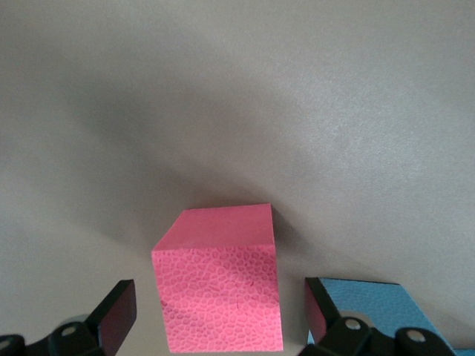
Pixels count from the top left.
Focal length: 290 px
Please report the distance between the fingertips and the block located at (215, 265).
3.5 cm
